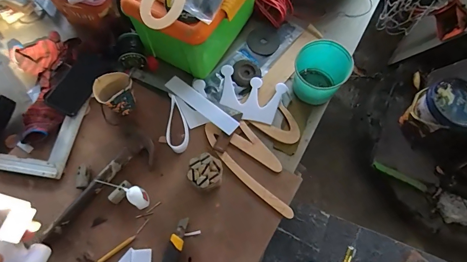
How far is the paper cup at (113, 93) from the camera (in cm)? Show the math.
Edge pixels: (120, 71), (120, 114)
Real span ≈ 9.9 cm
Apparent span = 114 - 71 = 43 px
Focal length ≈ 310 px
Distance = focal length × real span / apparent span = 310 × 9.9 / 43 = 71.4 cm
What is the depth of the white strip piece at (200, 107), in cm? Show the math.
Edge pixels: (169, 80), (235, 130)
Real span ≈ 19.8 cm
Apparent span = √((235 - 169)² + (130 - 80)²) = 83 px
Distance = focal length × real span / apparent span = 310 × 19.8 / 83 = 74.0 cm
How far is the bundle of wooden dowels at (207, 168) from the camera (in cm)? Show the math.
Edge pixels: (205, 152), (205, 189)
Real span ≈ 8.1 cm
Apparent span = 189 - 152 = 37 px
Distance = focal length × real span / apparent span = 310 × 8.1 / 37 = 67.9 cm
